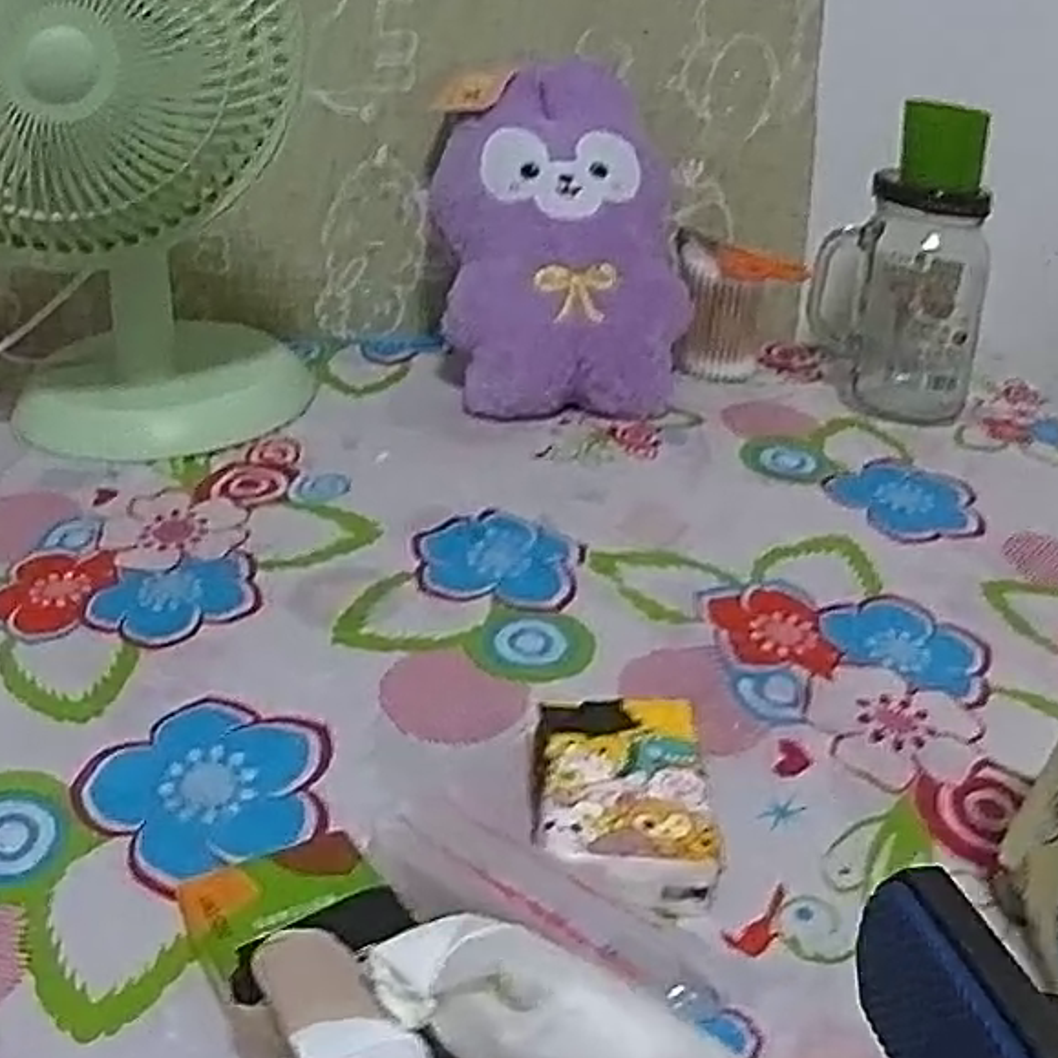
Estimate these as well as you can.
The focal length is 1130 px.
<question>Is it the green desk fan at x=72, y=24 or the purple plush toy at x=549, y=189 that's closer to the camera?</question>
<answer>The green desk fan.</answer>
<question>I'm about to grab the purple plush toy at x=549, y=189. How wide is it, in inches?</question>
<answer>~4.9 in.</answer>
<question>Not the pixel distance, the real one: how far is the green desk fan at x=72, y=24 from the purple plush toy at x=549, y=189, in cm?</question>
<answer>~27.9 cm.</answer>
